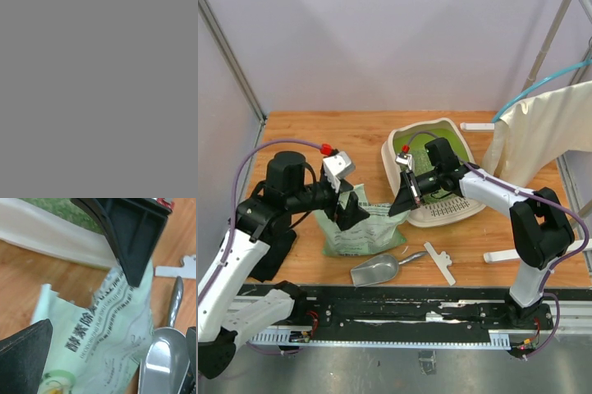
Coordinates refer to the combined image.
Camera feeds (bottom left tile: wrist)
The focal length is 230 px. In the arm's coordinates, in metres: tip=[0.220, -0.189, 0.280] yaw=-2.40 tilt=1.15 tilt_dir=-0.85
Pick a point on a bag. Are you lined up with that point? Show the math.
Bag: at (98, 350)
Going straight down, the gripper lands at: (112, 342)
Offset right in the picture ≈ -0.014 m
Offset up in the picture ≈ -0.010 m
Picture right, in the arm's axes = (cos(yaw), sin(yaw)) = (cos(-2.40), sin(-2.40)) = (-0.737, -0.675)
Picture up, in the arm's axes = (-sin(yaw), cos(yaw)) = (0.675, -0.737)
Move = offset right * picture right + offset up * picture up = -0.014 * (-0.737, -0.675) + (-0.010) * (0.675, -0.737) = (0.004, 0.017) m
Goal = tip + move = (0.220, -0.189) + (0.004, 0.017) = (0.224, -0.172) m
Length of the move = sqrt(0.004^2 + 0.017^2) = 0.017 m
Lined up (within 0.02 m)? 0.017 < 0.02, so yes
